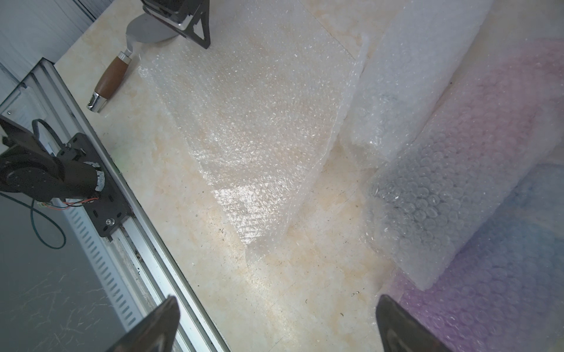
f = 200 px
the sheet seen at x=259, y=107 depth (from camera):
33.5 centimeters
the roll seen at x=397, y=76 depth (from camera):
22.7 centimeters
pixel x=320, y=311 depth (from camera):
28.4 centimeters
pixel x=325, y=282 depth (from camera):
28.8 centimeters
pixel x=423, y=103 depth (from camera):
22.2 centimeters
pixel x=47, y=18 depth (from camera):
40.4 centimeters
